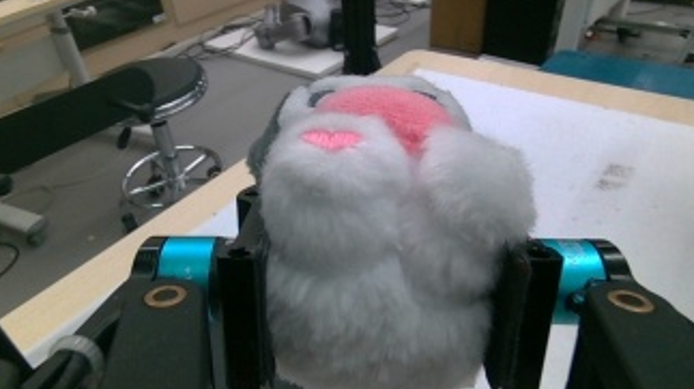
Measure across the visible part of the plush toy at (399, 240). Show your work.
Real span ≈ 4.5 cm
Edge pixels: (269, 256), (532, 225)
Apparent span = √((532 - 269)² + (256 - 225)²) = 265 px
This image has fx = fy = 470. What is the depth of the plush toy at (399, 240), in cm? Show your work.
Distance from the camera = focal length · real span / apparent span = 470 · 4.5 / 265 = 8.0 cm
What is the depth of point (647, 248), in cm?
37.4
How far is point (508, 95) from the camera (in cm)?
59.7
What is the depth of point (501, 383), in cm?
8.0
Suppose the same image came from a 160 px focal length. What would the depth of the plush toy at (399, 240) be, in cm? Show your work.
Distance from the camera = focal length · real span / apparent span = 160 · 4.5 / 265 = 2.7 cm
